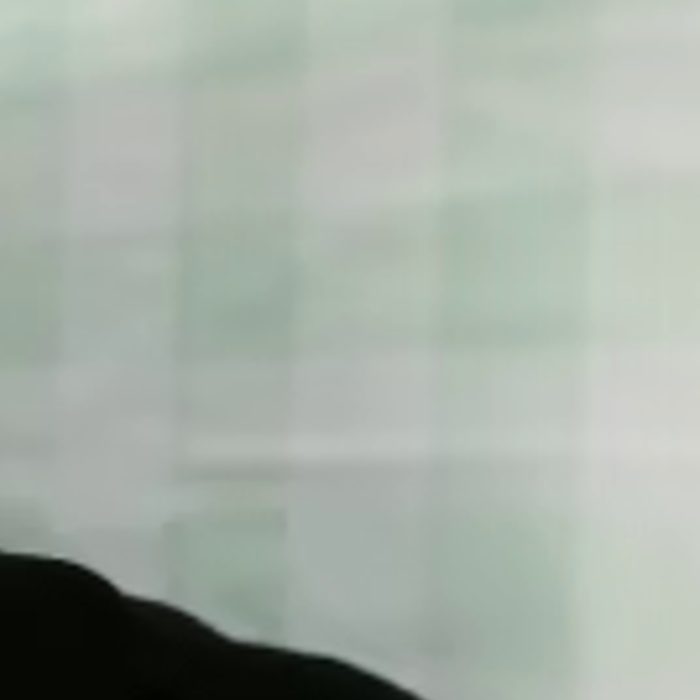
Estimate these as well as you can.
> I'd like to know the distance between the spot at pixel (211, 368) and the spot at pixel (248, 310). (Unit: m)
0.019m
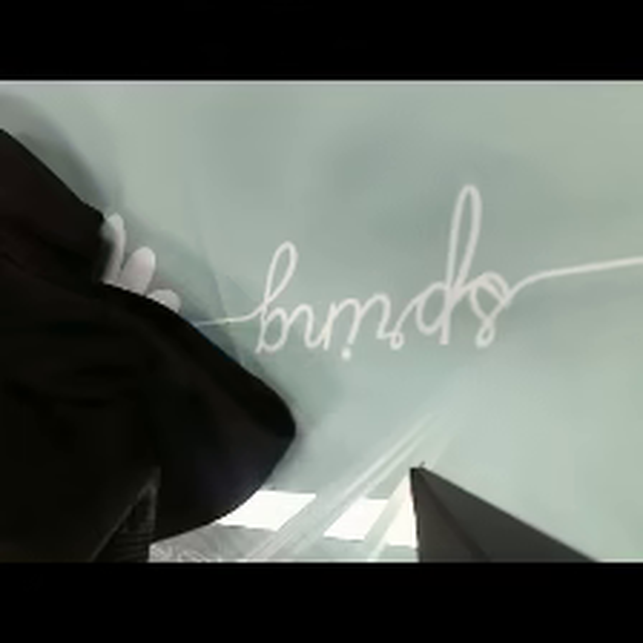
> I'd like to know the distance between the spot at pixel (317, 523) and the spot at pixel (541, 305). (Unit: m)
0.135m
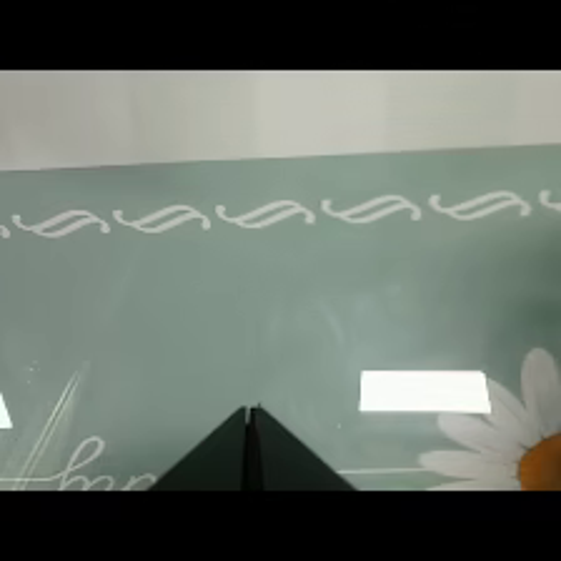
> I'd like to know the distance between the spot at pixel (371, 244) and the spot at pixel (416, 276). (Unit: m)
0.023m
